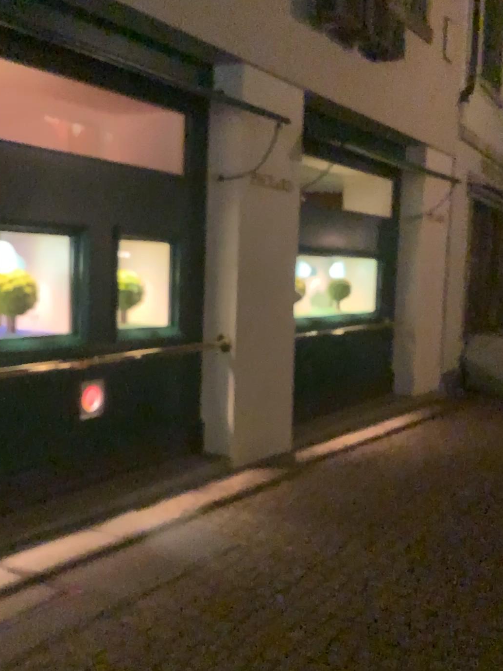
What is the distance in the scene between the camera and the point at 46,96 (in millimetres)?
4762

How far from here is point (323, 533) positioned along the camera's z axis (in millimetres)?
4765

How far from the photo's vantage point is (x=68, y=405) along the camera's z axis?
5005mm

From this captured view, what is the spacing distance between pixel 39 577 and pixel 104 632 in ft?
2.01

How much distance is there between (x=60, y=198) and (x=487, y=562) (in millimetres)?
3284

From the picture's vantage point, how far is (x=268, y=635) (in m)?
3.45

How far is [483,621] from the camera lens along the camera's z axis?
371 centimetres

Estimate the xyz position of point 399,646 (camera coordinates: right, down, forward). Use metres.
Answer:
(0.64, 1.34, 3.42)

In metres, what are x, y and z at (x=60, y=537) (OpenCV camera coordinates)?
(-1.04, 1.10, 4.33)

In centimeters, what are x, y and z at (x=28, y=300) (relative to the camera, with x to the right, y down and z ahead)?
(-132, -21, 465)

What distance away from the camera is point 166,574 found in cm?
401

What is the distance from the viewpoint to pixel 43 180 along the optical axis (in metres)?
4.65

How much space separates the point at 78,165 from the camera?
4921mm

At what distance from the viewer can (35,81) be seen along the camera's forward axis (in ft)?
15.3
